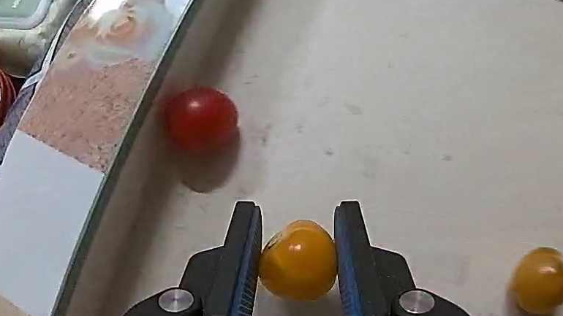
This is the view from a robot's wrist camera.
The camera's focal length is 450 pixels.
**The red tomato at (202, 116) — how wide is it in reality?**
Roughly 2.4 centimeters

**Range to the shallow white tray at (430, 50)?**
Roughly 17.5 centimeters

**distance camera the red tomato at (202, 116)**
Roughly 14.1 centimeters

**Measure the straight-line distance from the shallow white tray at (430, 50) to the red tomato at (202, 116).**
Roughly 9.3 centimeters

